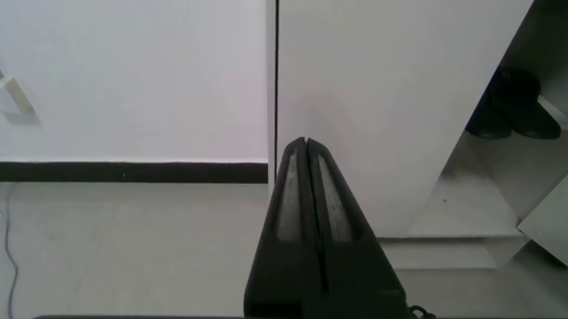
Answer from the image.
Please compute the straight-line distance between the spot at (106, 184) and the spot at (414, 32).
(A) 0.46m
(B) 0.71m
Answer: (B) 0.71m
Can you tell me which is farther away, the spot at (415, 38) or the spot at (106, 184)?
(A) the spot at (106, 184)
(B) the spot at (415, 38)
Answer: (A) the spot at (106, 184)
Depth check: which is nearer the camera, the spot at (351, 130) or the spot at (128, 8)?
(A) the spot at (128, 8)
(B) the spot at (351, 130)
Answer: (B) the spot at (351, 130)
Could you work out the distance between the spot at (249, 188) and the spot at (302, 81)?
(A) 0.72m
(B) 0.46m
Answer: (B) 0.46m
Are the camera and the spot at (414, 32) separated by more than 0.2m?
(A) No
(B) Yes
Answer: (B) Yes
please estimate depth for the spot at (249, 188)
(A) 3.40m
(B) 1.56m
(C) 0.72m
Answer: (C) 0.72m
